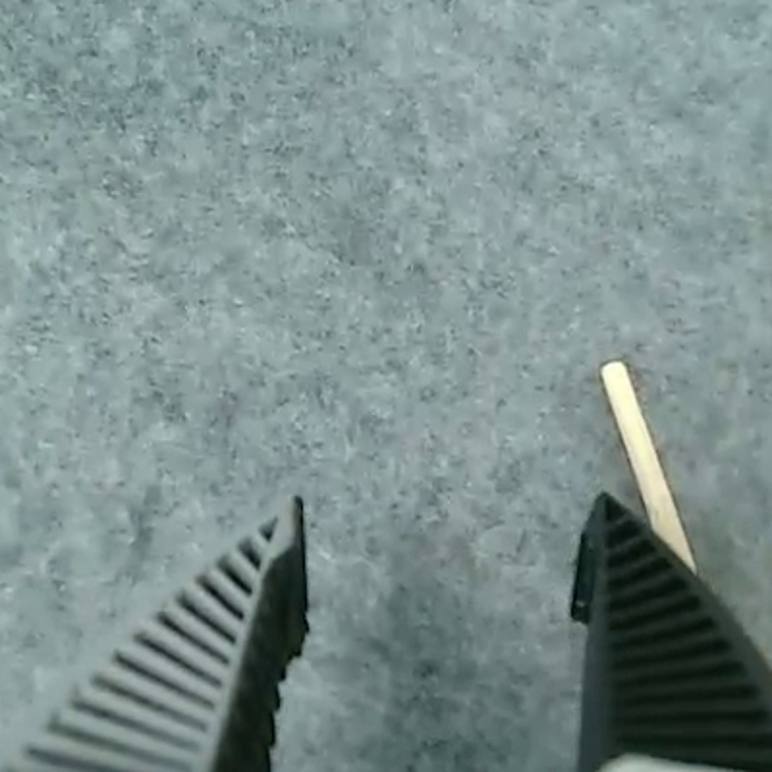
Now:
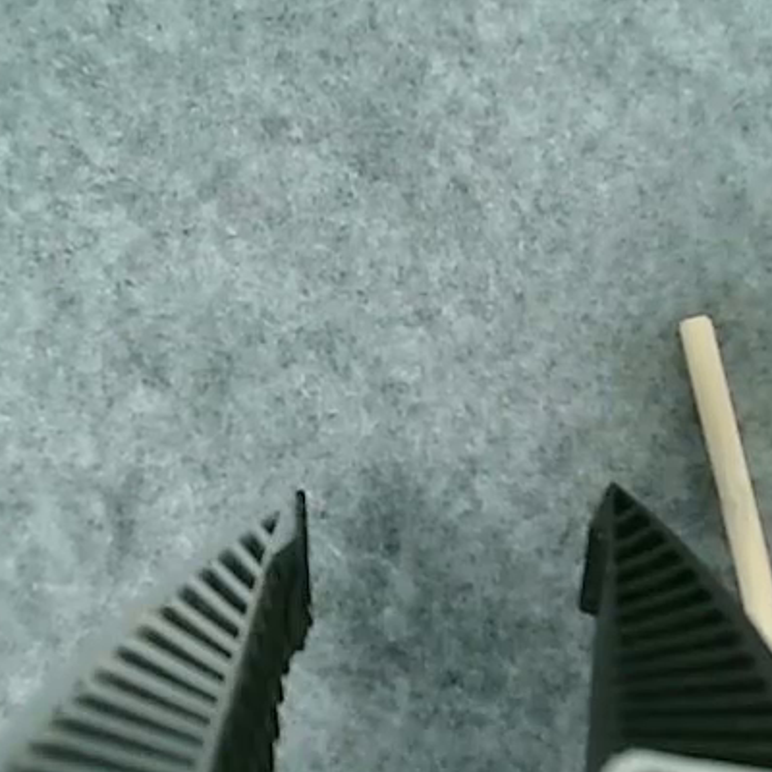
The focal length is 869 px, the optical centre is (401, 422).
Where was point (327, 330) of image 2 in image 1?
[315, 376]
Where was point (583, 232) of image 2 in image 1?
[520, 302]
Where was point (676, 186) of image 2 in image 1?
[590, 268]
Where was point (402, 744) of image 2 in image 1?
[386, 728]
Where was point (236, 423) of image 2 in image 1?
[240, 450]
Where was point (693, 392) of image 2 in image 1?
[617, 424]
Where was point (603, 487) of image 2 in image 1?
[549, 502]
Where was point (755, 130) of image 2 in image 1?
[648, 228]
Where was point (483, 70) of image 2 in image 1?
[434, 185]
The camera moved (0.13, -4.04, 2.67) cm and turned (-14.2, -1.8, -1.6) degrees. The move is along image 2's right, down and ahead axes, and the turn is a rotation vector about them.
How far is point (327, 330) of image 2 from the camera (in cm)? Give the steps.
Same point in image 1: (315, 376)
Lens distortion: small
Corrected for the turn = (315, 376) rotated by (14.2, 1.8, 1.6) degrees = (344, 151)
Disparity in y = 151 - 330 = -179 px
Pixels from centre = 151 - 422 = -271 px
Depth = (focal length × move down - pixels from centre × move ahead) / disparity = (869 × (-4.04) - (-271) × 2.67) / (-179) = (-3510.76 - (-723.57)) / (-179) = -2787.19 / (-179) = 15.6 cm
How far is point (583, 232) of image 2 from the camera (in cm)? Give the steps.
Same point in image 1: (520, 302)
Lens distortion: small
Corrected for the turn = (520, 302) rotated by (14.2, 1.8, 1.6) degrees = (564, 73)
Disparity in y = 73 - 232 = -159 px
Pixels from centre = 73 - 422 = -349 px
Depth = (focal length × move down - pixels from centre × move ahead) / disparity = (869 × (-4.04) - (-349) × 2.67) / (-159) = (-3510.76 - (-931.83)) / (-159) = -2578.93 / (-159) = 16.2 cm
